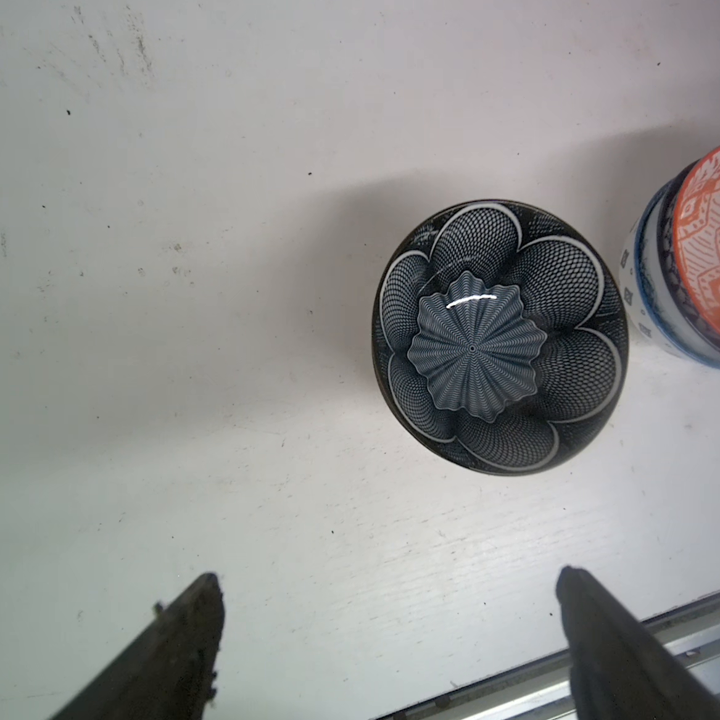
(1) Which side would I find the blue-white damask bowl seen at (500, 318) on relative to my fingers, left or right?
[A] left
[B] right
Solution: [B] right
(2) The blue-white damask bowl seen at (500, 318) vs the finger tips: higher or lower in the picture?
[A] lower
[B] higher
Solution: [B] higher
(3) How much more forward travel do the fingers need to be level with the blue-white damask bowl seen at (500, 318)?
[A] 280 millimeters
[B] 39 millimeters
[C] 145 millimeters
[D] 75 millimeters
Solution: [C] 145 millimeters
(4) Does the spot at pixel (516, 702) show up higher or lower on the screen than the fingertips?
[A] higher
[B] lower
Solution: [B] lower
